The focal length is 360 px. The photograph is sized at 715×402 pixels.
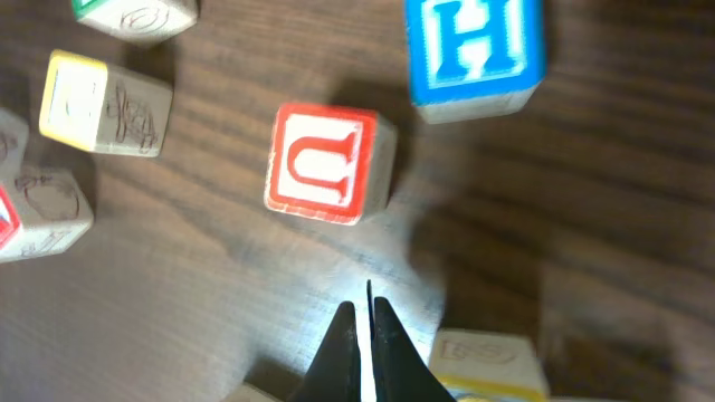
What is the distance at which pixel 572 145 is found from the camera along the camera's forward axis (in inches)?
4.29

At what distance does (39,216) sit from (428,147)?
16.0cm

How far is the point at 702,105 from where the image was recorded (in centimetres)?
9.9

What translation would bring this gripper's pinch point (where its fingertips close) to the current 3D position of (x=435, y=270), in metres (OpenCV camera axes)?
(0.028, -0.011, 0.028)

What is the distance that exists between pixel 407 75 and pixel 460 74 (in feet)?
0.121

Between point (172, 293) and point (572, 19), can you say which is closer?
point (572, 19)

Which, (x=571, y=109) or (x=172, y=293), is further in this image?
(x=172, y=293)

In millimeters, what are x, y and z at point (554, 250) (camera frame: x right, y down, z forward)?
(62, 16, 111)

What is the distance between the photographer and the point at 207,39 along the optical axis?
0.148 metres

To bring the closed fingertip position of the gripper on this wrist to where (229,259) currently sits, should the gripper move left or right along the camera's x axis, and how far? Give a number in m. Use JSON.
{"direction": "left", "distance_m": 0.051}

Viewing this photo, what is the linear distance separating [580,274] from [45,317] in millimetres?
242

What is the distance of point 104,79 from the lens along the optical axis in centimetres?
12.5

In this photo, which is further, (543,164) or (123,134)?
(123,134)

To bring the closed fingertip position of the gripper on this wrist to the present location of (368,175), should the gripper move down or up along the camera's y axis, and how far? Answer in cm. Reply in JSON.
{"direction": "up", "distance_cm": 4.1}

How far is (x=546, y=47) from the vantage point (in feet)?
0.362

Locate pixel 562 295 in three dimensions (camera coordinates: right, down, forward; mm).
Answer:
(64, 30, 111)

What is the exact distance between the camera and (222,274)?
0.149m

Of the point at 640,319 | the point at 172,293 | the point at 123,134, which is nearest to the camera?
the point at 640,319

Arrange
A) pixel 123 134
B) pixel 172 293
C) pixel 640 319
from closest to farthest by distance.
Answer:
pixel 640 319
pixel 123 134
pixel 172 293

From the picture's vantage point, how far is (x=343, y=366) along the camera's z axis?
66 millimetres

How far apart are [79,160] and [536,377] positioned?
0.677 feet

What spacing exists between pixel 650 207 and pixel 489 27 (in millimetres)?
70

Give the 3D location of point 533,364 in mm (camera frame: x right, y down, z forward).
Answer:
(49, 45, 99)

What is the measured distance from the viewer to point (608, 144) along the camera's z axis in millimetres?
106

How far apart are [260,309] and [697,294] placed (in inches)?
5.57

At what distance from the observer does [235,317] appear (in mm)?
148

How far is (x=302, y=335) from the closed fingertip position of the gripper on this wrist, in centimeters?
5.2
